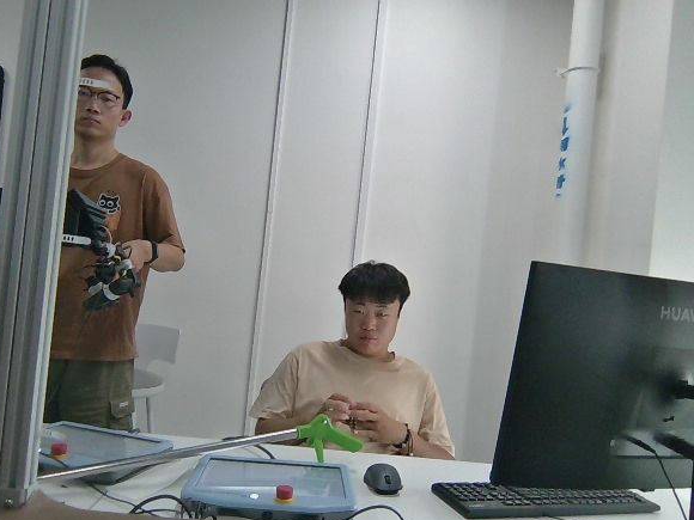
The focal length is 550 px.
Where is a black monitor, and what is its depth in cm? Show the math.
Pixel: (602, 367)
Endpoints: (589, 488), (616, 273)
Size in the image = √((616 − 589)² + (488 − 273)²) = 217 px
Physical size ≈ 31.6 cm
Depth = focal length × physical size ÷ size in the image = 550 × 31.6 ÷ 217 = 80.1 cm
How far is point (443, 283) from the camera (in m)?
2.598
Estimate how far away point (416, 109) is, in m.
2.590
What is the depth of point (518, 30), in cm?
259.6
